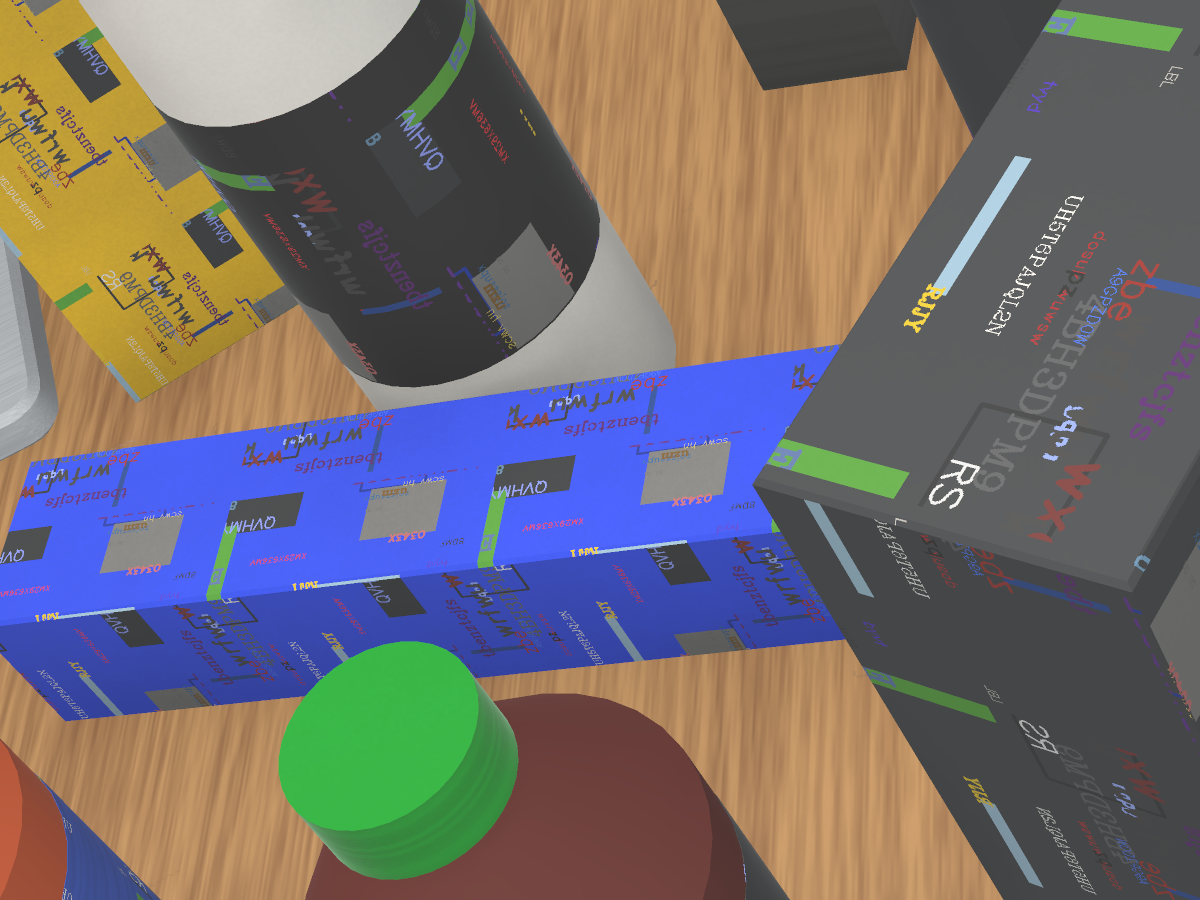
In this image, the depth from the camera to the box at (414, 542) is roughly 57.7 centimeters.
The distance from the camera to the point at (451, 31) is 55.3 centimeters.
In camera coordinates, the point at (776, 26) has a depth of 65.3 centimeters.
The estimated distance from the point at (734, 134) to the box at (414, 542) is 13.7 centimeters.
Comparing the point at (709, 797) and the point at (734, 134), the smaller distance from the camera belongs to the point at (709, 797).
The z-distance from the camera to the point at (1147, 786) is 39.6 centimeters.
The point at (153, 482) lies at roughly 61.6 centimeters from the camera.
